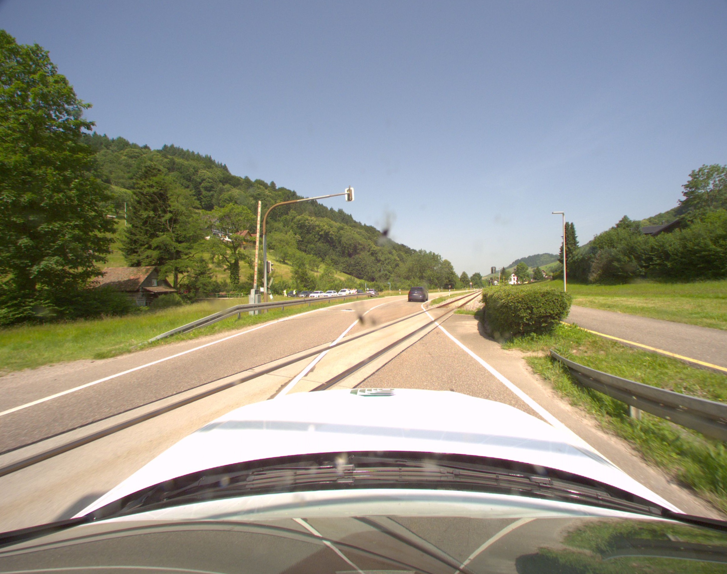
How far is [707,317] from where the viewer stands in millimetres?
7679

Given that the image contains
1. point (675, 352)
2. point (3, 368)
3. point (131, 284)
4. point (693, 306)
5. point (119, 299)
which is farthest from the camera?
point (131, 284)

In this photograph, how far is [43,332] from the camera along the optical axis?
13.9 m

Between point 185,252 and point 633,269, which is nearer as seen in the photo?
point 185,252

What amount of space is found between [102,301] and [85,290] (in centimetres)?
201

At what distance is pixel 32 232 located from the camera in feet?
62.0

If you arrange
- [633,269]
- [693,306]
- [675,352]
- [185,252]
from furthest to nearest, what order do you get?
[633,269] > [185,252] > [693,306] > [675,352]

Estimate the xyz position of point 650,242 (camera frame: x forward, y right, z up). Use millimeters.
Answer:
(53076, 54892, 8346)

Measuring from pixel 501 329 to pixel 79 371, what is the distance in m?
10.1

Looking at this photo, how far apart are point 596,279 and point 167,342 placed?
3050 inches

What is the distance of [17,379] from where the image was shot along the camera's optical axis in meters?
4.53

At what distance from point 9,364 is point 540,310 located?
11677mm

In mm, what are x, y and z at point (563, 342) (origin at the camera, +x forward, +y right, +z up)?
(6074, 4363, -1248)

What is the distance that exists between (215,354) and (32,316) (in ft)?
72.1

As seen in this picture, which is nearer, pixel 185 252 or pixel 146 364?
pixel 146 364

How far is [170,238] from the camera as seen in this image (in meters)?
45.0

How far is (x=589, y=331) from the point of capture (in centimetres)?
651

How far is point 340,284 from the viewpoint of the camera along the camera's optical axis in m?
70.0

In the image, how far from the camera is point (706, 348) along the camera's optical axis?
4.82 metres

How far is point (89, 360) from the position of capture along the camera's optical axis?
5796 mm

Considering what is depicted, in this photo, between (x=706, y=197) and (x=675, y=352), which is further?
(x=706, y=197)

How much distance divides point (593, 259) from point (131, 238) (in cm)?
9303

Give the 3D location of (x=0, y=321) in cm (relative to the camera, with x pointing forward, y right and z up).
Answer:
(1637, -2216, -216)
